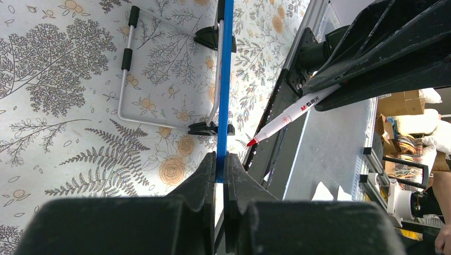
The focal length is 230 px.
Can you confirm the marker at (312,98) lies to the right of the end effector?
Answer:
Yes
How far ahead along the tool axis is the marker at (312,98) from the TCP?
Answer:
About 37 mm
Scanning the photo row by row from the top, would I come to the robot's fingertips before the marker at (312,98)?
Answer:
No
